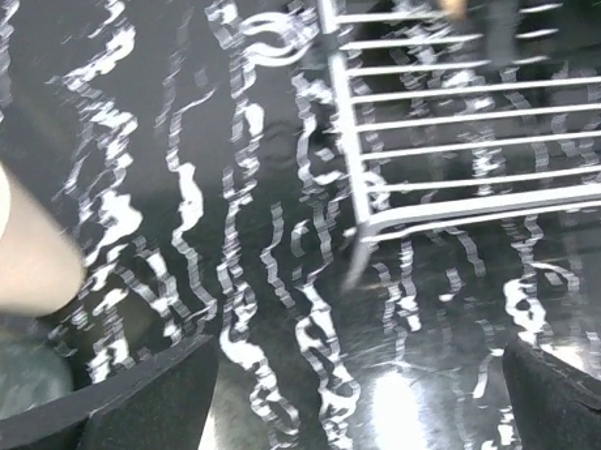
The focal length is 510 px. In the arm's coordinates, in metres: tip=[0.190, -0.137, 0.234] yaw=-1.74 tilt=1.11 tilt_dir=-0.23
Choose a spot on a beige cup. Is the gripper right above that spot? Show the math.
Beige cup: pixel (12, 261)
Where the gripper would land: (325, 389)
Gap right in the picture ≈ -0.170 m
Gap up in the picture ≈ 0.059 m
Picture right, in the arm's axes = (cos(yaw), sin(yaw)) = (cos(-1.74), sin(-1.74)) = (-0.168, -0.986)
Picture up, in the arm's axes = (-sin(yaw), cos(yaw)) = (0.986, -0.168)
Move = gap right · picture right + gap up · picture up = -0.170 · (-0.168, -0.986) + 0.059 · (0.986, -0.168) = (0.087, 0.158) m
Target = tip + move = (0.190, -0.137) + (0.087, 0.158) = (0.277, 0.021) m
Length of the move = √(0.087² + 0.158²) = 0.180 m
Lined up (within 0.02 m)? 0.180 ≥ 0.02, so no
